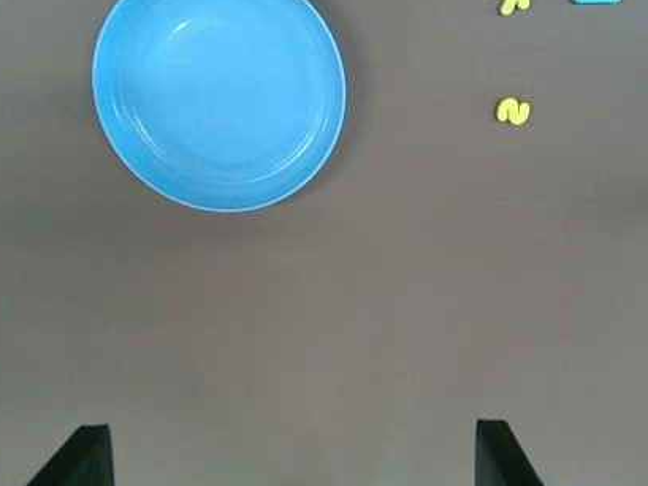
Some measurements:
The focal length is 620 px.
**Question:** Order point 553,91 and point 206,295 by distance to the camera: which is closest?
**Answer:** In this photo, of point 553,91 and point 206,295, the one closer to the camera is point 553,91.

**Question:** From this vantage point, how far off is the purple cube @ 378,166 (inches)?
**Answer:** This image doesn't seem to have a purple cube in it.

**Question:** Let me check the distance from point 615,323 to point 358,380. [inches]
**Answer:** In the real scene, point 615,323 and point 358,380 are separated by 9.7 inches, point to point.

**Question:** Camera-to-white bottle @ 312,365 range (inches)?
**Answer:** There isn't a white bottle in this view.

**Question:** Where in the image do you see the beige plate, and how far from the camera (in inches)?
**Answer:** This image doesn't seem to have a beige plate in it.

